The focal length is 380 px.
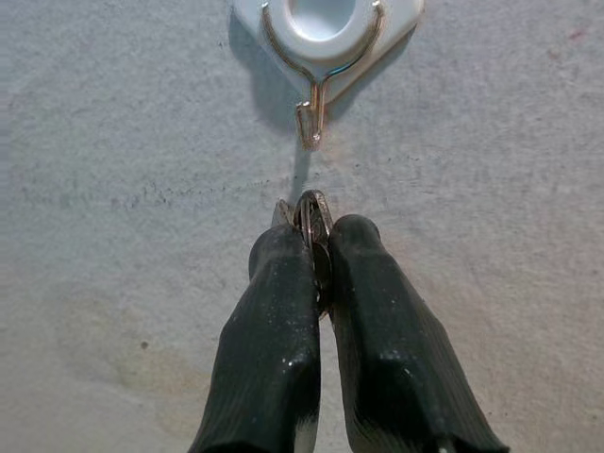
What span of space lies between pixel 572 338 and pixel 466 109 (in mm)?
84

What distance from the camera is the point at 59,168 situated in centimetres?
14.7

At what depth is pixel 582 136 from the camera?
0.342 feet

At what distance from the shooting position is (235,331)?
0.063 meters

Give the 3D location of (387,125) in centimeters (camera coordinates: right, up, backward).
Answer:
(2.5, 2.9, -11.4)

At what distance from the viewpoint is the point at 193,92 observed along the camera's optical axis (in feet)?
0.407

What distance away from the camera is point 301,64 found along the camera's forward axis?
10.7cm

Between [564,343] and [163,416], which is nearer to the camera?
[564,343]

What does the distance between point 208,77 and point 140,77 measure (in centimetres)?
2.5

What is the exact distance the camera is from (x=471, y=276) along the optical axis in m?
0.125

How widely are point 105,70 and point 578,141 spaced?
148 millimetres

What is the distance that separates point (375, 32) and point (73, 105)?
0.107 metres

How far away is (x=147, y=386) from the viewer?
185 millimetres

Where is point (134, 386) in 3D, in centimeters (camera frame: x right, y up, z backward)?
(-8.3, -8.2, -18.7)

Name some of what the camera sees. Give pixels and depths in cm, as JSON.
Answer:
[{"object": "keys", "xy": [313, 215], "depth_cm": 11.7}]

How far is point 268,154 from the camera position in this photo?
125mm

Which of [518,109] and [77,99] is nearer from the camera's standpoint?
[518,109]

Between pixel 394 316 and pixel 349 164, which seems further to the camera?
pixel 349 164
